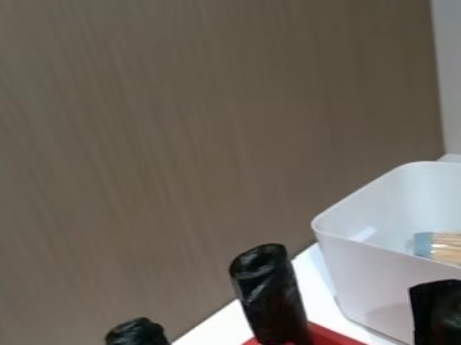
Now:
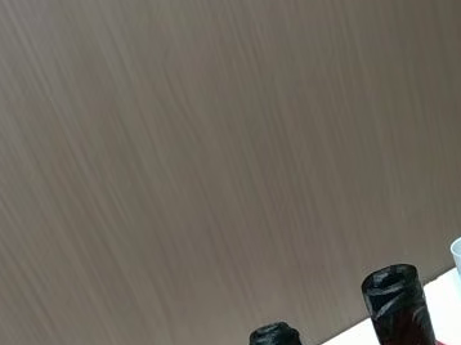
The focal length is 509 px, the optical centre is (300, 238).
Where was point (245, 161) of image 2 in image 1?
[82, 137]
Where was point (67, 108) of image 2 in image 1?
out of view
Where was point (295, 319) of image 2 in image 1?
[151, 312]
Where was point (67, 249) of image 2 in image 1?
out of view
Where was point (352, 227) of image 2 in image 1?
[207, 208]
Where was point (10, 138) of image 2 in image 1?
out of view
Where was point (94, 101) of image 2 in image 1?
out of view
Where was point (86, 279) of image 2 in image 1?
out of view
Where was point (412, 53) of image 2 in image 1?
[262, 25]
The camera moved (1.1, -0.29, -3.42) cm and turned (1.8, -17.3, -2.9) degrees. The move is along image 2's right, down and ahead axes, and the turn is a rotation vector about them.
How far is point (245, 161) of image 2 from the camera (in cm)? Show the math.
In image 1: (82, 137)
Lens distortion: small
With the camera's turn undone = (82, 137) rotated by (-1.8, 17.3, 2.9) degrees = (253, 154)
Disparity in x = 253 - 245 = 8 px, too small to triangulate
Depth by eye ≈ 56.6 cm
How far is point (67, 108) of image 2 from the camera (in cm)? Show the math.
In image 1: out of view, so can't triangulate
Depth by eye ≈ 48.0 cm
